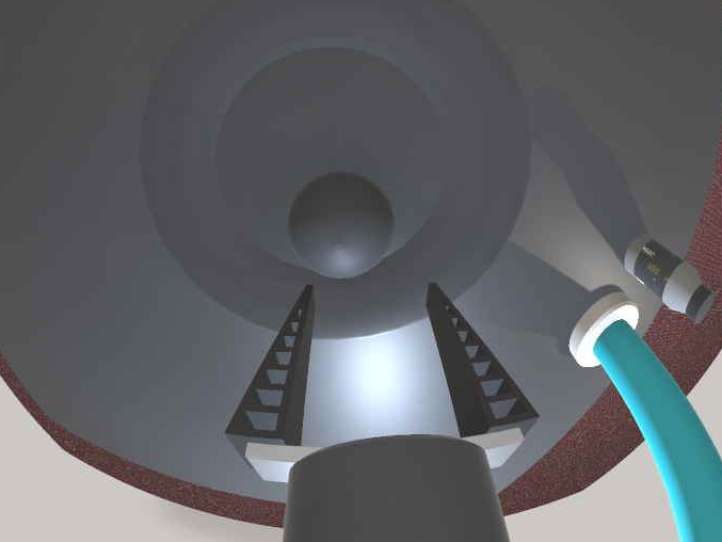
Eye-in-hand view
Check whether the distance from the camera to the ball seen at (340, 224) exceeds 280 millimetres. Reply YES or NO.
NO
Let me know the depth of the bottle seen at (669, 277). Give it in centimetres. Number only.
15.2
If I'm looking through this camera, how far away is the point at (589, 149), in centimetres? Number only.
16.2
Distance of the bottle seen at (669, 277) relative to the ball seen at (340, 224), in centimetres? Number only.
26.3
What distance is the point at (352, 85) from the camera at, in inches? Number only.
5.7
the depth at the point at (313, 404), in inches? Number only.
11.3
